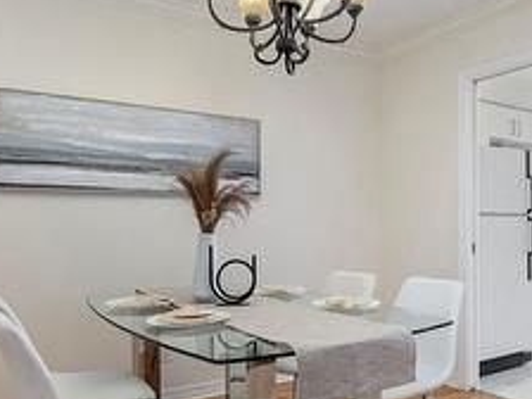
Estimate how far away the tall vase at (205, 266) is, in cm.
233.6
